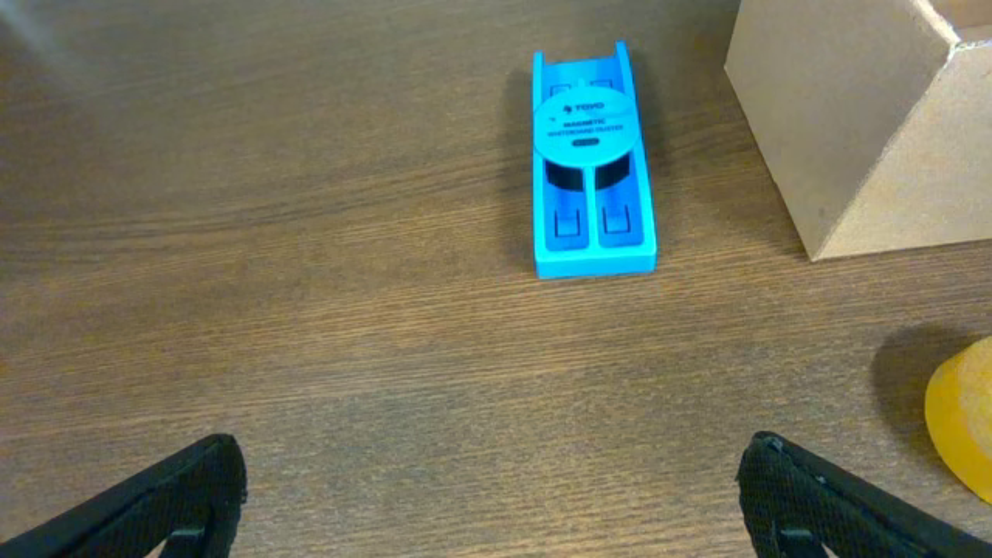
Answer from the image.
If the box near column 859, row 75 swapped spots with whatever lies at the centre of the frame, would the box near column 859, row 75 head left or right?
left
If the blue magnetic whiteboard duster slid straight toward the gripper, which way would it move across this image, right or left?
left
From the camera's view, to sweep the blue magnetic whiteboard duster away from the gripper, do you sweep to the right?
yes
